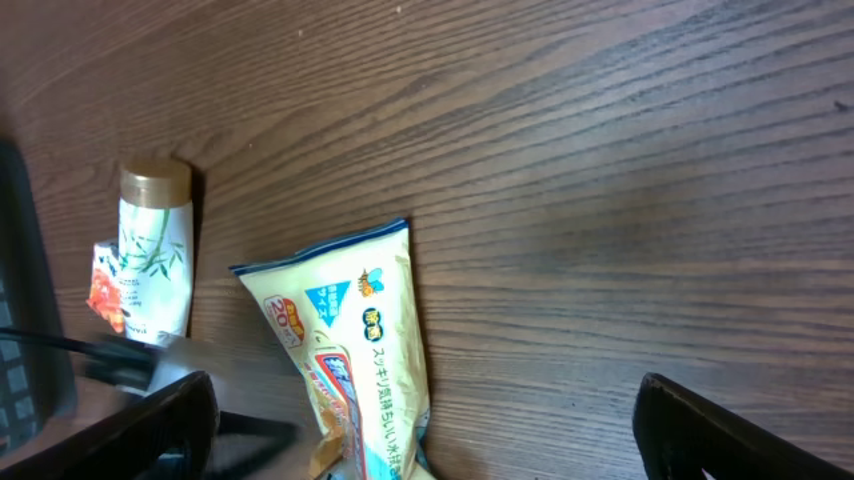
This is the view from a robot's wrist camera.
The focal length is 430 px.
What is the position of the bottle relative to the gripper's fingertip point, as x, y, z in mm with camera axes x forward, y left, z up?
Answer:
232, 203, 59
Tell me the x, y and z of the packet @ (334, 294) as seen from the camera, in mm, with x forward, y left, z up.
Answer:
291, 60, -38
